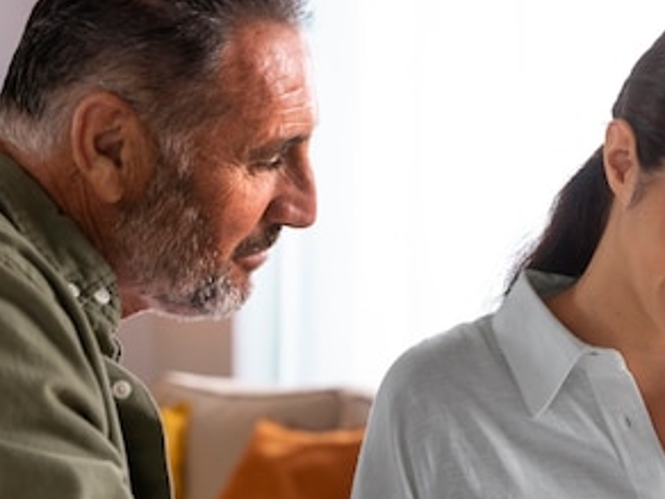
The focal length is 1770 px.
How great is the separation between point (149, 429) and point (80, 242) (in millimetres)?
129

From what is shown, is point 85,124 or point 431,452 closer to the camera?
point 85,124

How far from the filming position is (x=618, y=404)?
5.01 ft

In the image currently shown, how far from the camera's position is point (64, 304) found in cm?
104

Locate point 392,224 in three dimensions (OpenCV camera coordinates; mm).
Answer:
(163, -68, 4789)

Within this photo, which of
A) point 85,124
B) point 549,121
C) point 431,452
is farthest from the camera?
point 549,121

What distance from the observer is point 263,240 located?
4.05 feet

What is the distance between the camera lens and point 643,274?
1.52 m

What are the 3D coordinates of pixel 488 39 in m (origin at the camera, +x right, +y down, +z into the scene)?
(0.41, -0.54, 4.60)

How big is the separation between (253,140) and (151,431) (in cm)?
20

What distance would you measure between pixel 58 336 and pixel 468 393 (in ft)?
2.03

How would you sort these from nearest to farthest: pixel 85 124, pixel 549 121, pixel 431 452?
pixel 85 124, pixel 431 452, pixel 549 121

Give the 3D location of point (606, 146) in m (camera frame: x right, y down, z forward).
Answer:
(0.25, -0.09, 1.60)

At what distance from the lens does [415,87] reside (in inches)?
187

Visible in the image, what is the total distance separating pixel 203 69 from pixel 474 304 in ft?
11.4

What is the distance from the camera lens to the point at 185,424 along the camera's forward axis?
4456 millimetres

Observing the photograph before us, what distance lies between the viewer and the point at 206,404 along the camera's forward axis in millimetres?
4467

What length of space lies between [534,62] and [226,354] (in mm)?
1450

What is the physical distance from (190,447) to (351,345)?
2.10ft

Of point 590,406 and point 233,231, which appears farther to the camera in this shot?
point 590,406

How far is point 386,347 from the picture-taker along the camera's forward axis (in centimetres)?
478

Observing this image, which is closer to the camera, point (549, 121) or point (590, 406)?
point (590, 406)

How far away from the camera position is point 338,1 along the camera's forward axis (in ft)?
16.1
